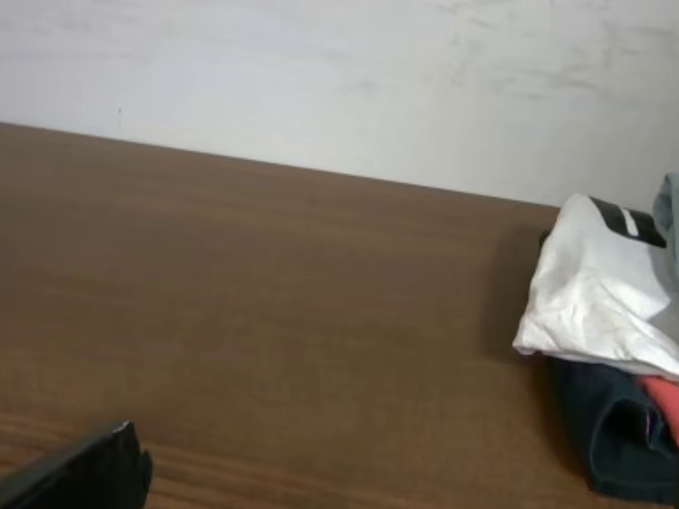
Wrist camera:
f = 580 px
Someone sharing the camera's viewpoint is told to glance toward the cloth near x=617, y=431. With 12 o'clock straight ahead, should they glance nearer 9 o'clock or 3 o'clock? 3 o'clock
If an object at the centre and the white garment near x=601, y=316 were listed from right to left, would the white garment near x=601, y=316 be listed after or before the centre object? before
